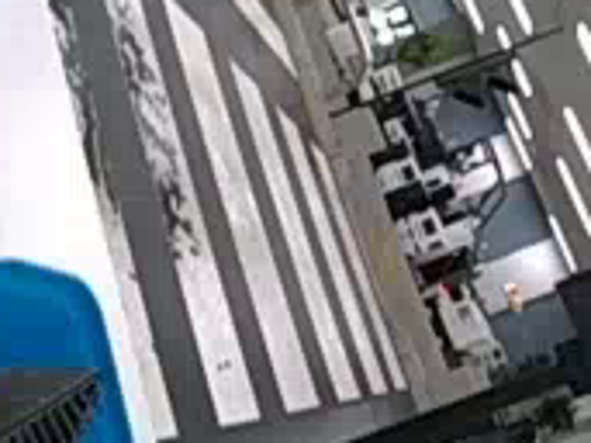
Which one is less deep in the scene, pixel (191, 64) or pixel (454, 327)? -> Pixel (191, 64).
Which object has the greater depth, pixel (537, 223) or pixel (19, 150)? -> Pixel (537, 223).
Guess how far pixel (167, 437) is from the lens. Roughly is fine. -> Roughly 228 cm.
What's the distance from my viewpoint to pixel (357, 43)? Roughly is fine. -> Roughly 703 cm.
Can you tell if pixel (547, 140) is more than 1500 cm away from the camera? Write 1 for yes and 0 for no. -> 0
